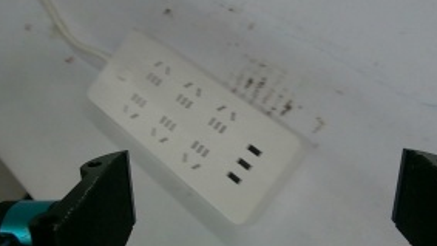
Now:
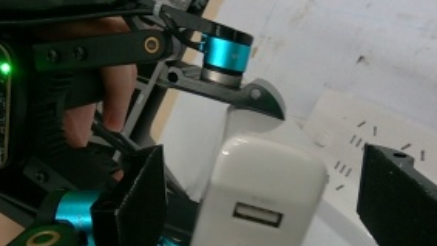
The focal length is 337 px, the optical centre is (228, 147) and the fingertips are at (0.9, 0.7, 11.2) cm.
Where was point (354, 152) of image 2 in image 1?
[149, 86]
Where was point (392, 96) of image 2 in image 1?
[187, 47]
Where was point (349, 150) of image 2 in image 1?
[145, 85]
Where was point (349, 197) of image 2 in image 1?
[145, 124]
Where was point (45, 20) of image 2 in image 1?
out of view
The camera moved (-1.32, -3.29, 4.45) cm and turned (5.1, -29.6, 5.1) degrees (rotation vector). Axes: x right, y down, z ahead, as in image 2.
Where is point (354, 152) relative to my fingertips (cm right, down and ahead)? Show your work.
Same point in image 1: (149, 86)
Lens distortion: small
With the camera's turn undone = (149, 86) rotated by (-5.1, 29.6, -5.1) degrees = (323, 116)
Parallax in y = 116 - 152 = -36 px
Pixels from centre = 116 - 147 = -31 px
Depth = (focal length · move down - pixels from centre · move ahead) / parallax = (337 · (-3.29) - (-31) · 4.45) / (-36) = (-1108.73 - (-137.95)) / (-36) = -970.78 / (-36) = 27.0 cm
Right of the camera = (x - centre x) · depth / focal length = (354 - 228) · 27.0 / 337 = 10.1 cm
Down from the camera = (y - centre y) · depth / focal length = (152 - 147) · 27.0 / 337 = 0.4 cm
Offset = (right, down, depth) - fingertips = (10.1, 0.4, 27.0) - (0.9, 0.7, 11.2) = (9.2, -0.3, 15.8) cm
Would closing now pinch that exact spot? no
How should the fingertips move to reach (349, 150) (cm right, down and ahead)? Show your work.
Same point in image 1: (145, 85)
Lens distortion: small
With the camera's turn undone = (145, 85) rotated by (-5.1, 29.6, -5.1) degrees = (319, 116)
Parallax in y = 116 - 150 = -34 px
Pixels from centre = 116 - 147 = -31 px
Depth = (focal length · move down - pixels from centre · move ahead) / parallax = (337 · (-3.29) - (-31) · 4.45) / (-34) = (-1108.73 - (-137.95)) / (-34) = -970.78 / (-34) = 28.6 cm
Right of the camera = (x - centre x) · depth / focal length = (349 - 228) · 28.6 / 337 = 10.3 cm
Down from the camera = (y - centre y) · depth / focal length = (150 - 147) · 28.6 / 337 = 0.3 cm
Offset = (right, down, depth) - fingertips = (10.3, 0.3, 28.6) - (0.9, 0.7, 11.2) = (9.4, -0.4, 17.4) cm
Would closing now pinch that exact spot? no
